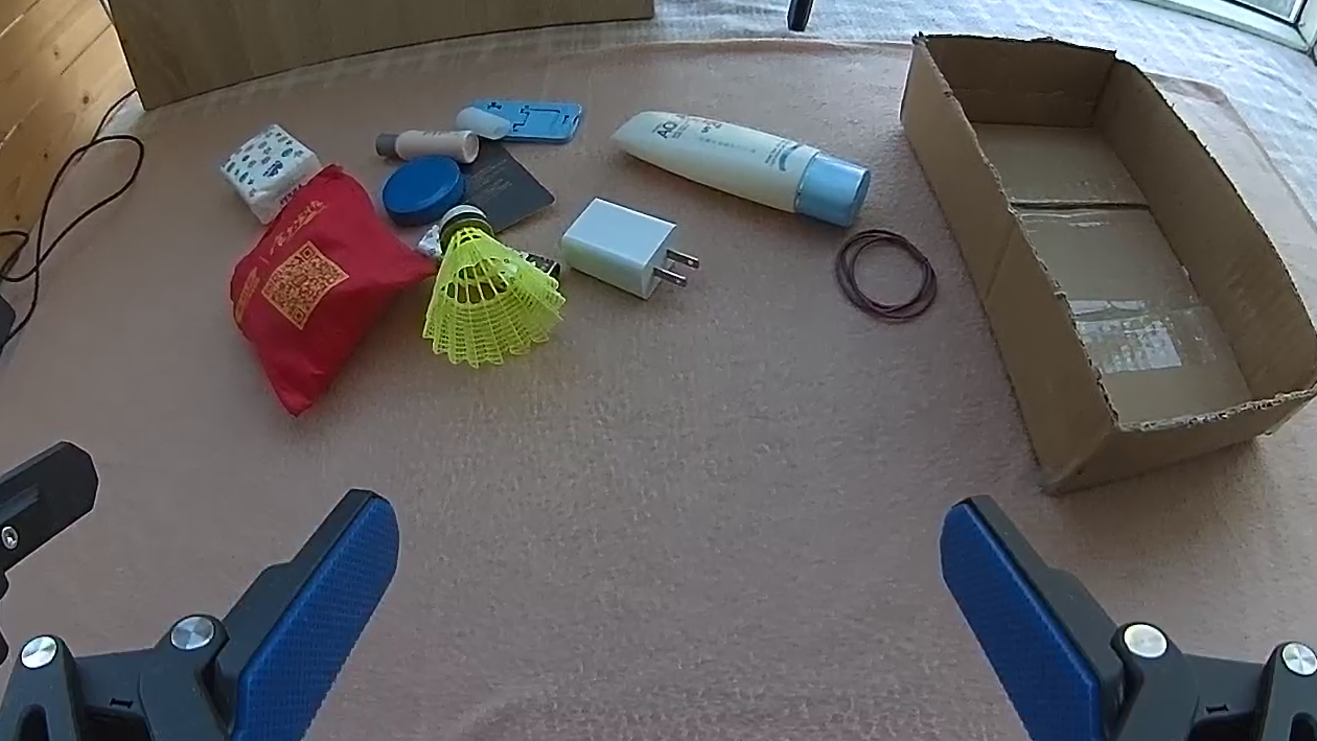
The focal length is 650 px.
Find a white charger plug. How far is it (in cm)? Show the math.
Pixel: (613, 244)
Opposite edges: (616, 286), (646, 214)
Size in the image = √((646 − 616)² + (286 − 214)²) = 78 px
Real size ≈ 3.8 cm
Depth = focal length × real size ÷ size in the image = 650 × 3.8 ÷ 78 = 31.7 cm
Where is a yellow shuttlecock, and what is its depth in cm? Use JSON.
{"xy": [497, 305], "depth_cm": 27.5}
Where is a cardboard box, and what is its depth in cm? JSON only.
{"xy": [1153, 328], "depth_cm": 27.3}
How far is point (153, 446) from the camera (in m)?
0.27
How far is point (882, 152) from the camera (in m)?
0.37
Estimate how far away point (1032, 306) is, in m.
0.24
